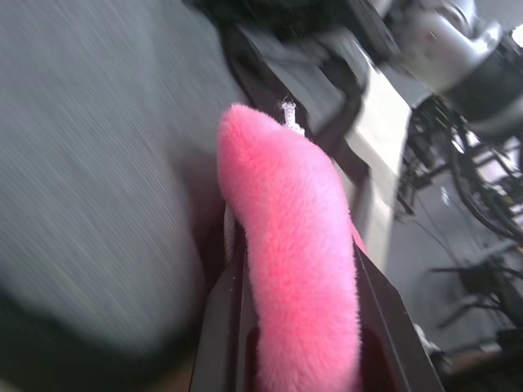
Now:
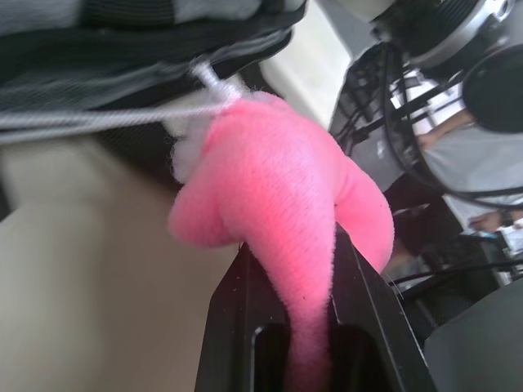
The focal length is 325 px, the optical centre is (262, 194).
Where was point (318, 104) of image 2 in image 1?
[386, 157]
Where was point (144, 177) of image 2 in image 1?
hidden
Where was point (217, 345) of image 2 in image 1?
on the gripper
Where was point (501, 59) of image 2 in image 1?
out of view
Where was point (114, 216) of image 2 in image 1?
hidden
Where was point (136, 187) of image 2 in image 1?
hidden
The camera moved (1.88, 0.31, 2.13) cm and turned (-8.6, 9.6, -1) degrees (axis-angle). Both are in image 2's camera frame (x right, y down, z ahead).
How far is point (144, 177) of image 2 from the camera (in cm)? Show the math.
Match in image 1: hidden, so can't triangulate
Depth ≈ 12.7 cm
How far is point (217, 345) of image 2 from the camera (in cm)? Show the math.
Match in image 1: it moves with the camera, so can't triangulate
Depth ≈ 5.5 cm
